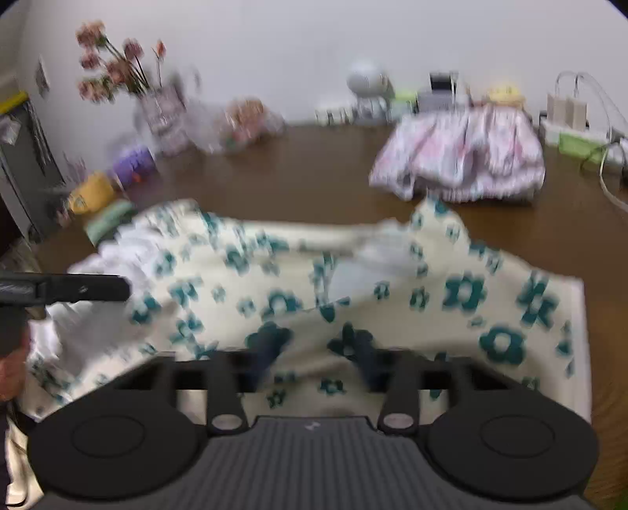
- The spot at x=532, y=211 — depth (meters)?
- Roughly 0.231 meters from the viewpoint.
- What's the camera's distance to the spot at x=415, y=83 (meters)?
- The spot at x=415, y=83 sits about 0.499 meters away.
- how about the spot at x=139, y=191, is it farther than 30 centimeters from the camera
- Yes
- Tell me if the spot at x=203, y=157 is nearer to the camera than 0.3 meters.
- No
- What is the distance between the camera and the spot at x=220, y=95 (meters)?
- Maybe 0.743 meters.
